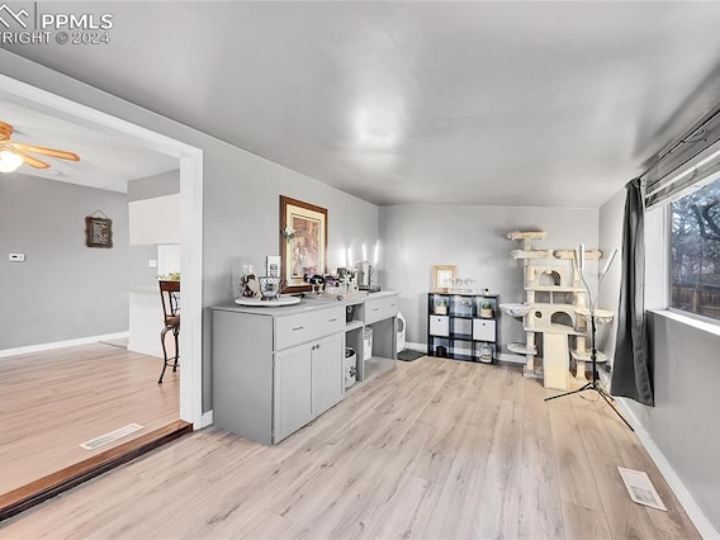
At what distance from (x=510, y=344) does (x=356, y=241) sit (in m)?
2.48

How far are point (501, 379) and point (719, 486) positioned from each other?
7.93 ft

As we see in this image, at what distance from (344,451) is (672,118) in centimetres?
289

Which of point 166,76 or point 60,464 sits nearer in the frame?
point 166,76

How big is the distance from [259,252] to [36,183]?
3.97 meters

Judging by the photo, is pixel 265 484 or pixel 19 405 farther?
pixel 19 405

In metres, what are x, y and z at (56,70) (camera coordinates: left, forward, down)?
(1.54, 1.77, -1.01)

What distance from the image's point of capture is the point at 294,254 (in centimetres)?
366

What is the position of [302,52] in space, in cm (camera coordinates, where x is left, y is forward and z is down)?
(25, 152, -95)

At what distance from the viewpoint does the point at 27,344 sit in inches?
183

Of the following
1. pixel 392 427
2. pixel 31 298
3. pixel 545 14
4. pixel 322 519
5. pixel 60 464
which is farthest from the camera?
pixel 31 298

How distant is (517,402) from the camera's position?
10.9 feet

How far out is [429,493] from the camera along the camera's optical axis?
6.45 ft

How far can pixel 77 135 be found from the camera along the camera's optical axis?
9.75ft

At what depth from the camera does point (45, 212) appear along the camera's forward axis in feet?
15.9

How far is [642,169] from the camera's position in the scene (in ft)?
9.73

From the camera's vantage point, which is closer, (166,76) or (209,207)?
(166,76)

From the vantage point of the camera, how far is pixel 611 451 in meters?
2.44

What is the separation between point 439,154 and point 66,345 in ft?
18.7

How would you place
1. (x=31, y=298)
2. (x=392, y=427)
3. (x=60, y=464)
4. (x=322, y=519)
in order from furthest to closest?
1. (x=31, y=298)
2. (x=392, y=427)
3. (x=60, y=464)
4. (x=322, y=519)

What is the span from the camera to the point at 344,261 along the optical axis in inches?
183

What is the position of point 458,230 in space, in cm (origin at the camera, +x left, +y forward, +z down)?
(-145, 514, -59)

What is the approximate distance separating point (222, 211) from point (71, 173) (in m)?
3.13
